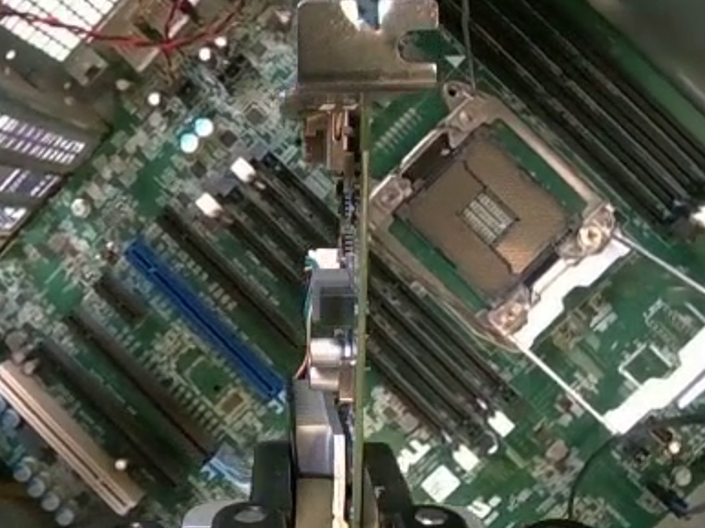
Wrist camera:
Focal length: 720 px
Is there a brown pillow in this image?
no
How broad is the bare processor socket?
8.5 cm
